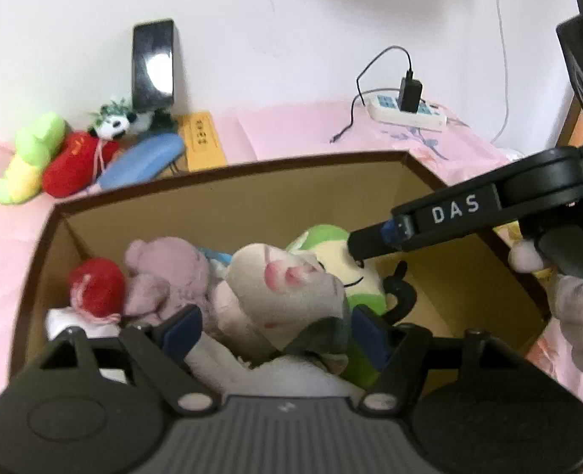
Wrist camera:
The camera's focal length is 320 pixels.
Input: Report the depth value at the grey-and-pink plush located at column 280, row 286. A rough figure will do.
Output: 15 centimetres
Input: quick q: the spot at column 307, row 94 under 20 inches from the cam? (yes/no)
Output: No
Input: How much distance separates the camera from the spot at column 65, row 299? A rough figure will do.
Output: 18 centimetres
